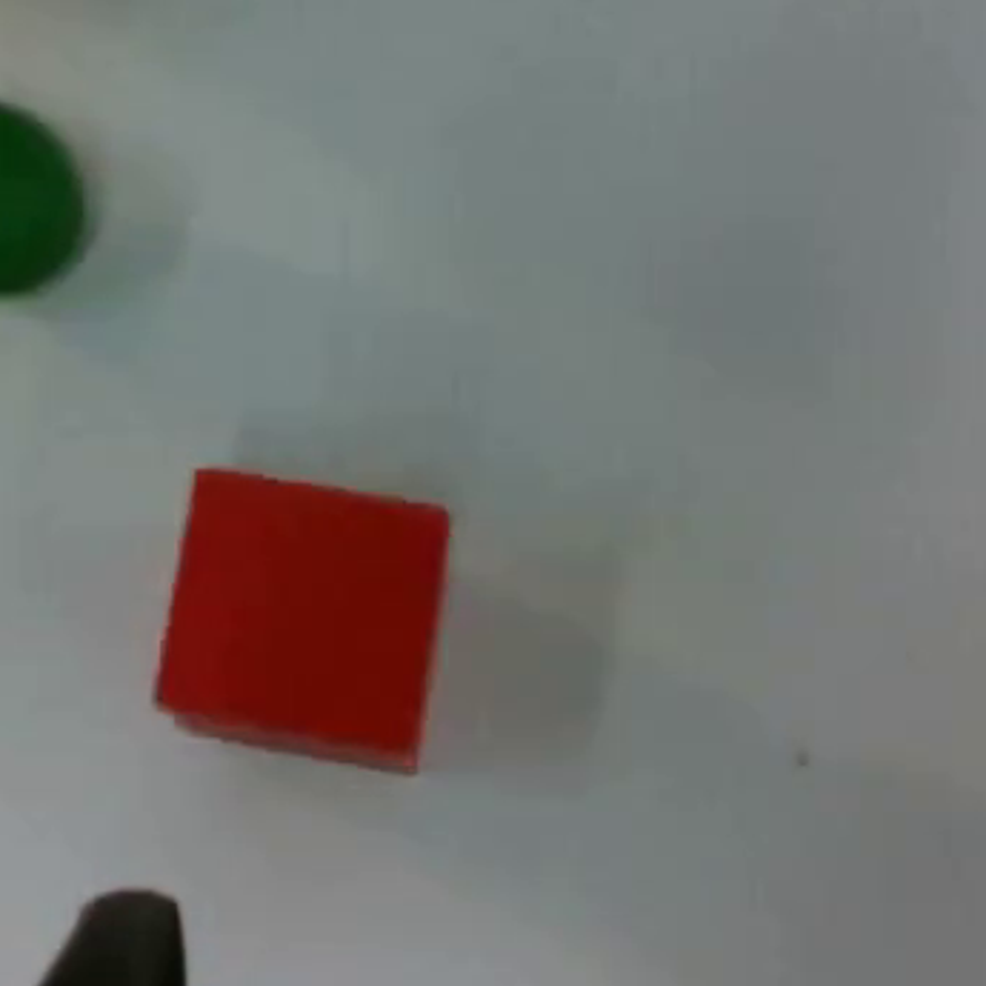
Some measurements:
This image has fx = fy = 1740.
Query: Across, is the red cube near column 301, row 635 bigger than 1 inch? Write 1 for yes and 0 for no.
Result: 1
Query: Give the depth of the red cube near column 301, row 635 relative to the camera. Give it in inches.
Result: roughly 12.6 inches
